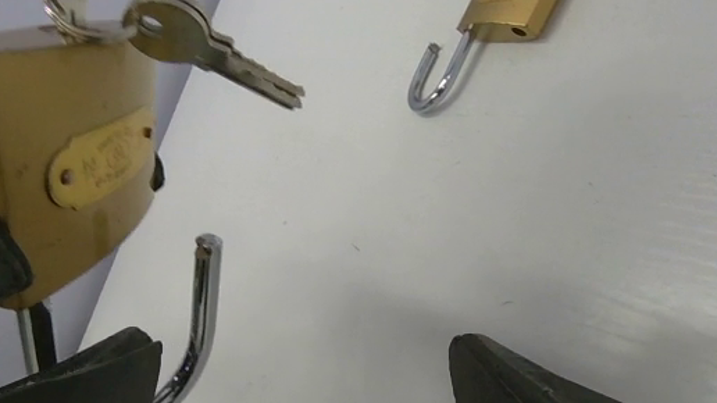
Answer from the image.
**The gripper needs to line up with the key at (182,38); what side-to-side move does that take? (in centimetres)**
2.4 to the left

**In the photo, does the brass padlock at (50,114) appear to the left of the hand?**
Yes.

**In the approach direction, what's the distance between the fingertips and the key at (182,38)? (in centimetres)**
2.9

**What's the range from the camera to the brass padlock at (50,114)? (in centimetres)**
10.3

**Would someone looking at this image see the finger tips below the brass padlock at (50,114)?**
Yes.

